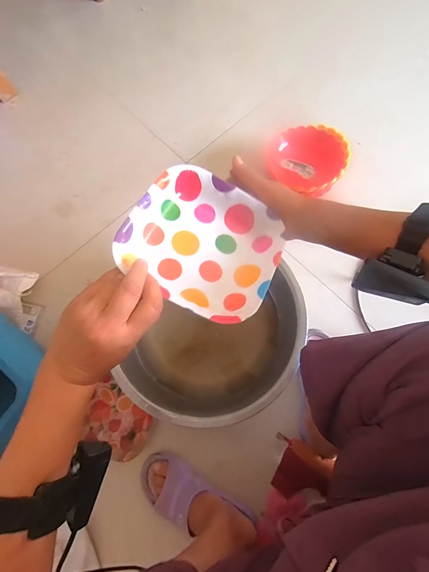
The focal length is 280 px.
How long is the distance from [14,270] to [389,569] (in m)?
0.843

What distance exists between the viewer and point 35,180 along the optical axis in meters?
0.832

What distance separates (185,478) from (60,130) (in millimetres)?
1038

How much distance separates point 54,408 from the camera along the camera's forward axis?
24.6 cm

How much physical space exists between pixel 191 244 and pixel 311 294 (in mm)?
454

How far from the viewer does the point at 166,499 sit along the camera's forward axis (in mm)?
534

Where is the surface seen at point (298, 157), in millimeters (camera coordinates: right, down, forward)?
(219, -335, 719)

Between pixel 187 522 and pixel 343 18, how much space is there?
5.330ft

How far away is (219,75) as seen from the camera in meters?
1.118

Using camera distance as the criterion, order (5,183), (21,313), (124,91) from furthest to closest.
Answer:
(124,91)
(5,183)
(21,313)

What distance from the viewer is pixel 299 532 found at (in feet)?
0.847

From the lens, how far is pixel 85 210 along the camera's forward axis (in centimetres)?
74.2

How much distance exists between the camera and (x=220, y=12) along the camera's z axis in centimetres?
115.9

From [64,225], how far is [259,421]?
71.2 cm

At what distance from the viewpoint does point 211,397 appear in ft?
2.080

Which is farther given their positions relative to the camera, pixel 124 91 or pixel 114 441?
pixel 124 91

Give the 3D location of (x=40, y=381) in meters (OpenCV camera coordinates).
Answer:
(-0.159, 0.087, 0.253)

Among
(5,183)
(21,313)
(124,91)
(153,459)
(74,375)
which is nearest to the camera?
(74,375)

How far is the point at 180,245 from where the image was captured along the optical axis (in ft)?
1.115

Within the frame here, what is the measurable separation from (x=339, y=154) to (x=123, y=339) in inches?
27.30

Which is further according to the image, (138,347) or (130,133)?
(130,133)

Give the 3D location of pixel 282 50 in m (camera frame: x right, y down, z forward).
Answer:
(0.290, -1.007, 1.182)

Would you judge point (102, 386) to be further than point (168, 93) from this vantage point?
No
